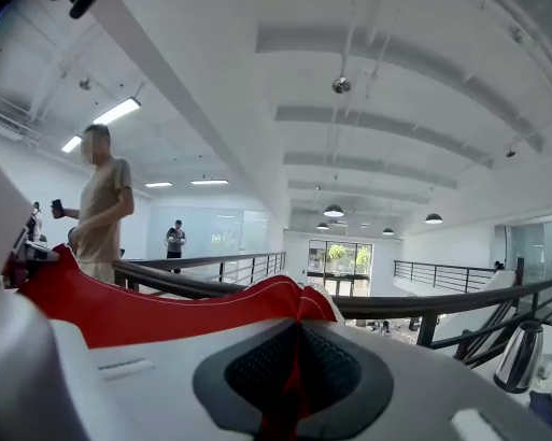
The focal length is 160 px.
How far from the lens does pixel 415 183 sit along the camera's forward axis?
3854 mm

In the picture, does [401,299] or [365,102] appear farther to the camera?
[365,102]

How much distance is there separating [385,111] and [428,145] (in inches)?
57.86

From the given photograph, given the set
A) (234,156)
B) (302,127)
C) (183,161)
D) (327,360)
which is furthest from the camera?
(183,161)

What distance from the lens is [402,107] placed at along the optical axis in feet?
6.897

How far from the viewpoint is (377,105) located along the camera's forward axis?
7.569 ft

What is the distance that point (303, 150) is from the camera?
4078mm

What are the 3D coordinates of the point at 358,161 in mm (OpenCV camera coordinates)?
(2226, -1668, 4042)

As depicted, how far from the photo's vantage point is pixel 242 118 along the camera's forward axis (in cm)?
193.4

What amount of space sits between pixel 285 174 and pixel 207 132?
3860 millimetres

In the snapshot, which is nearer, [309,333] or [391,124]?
[309,333]

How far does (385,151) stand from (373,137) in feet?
2.064

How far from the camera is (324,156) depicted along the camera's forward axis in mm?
4150

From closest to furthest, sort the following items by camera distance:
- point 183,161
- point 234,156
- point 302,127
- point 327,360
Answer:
point 327,360
point 234,156
point 302,127
point 183,161

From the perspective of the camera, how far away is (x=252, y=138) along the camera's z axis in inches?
92.46

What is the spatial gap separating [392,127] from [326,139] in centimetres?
145.0

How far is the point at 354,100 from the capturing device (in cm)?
236.1

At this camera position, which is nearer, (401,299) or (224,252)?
(401,299)

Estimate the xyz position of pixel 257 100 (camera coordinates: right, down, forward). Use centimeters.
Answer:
(-32.7, -188.2, 230.6)

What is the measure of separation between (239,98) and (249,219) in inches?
157.70

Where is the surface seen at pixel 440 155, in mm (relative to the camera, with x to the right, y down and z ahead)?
(3897, -1743, 2692)

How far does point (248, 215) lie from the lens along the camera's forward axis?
5480 mm

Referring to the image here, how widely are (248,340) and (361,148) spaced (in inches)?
174.70
